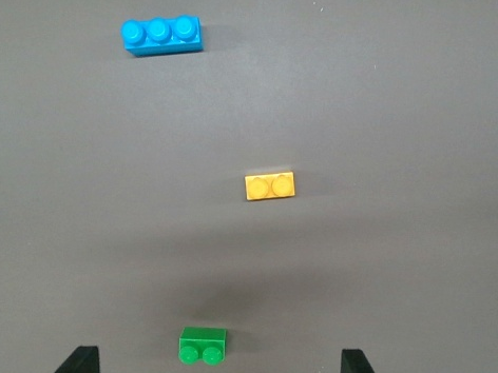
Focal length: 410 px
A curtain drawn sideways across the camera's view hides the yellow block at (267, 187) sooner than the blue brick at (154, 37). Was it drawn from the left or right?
Right
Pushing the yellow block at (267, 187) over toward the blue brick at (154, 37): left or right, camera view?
Left
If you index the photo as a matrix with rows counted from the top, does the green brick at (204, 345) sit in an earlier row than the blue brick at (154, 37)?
No
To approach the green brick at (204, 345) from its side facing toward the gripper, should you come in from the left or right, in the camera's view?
Right
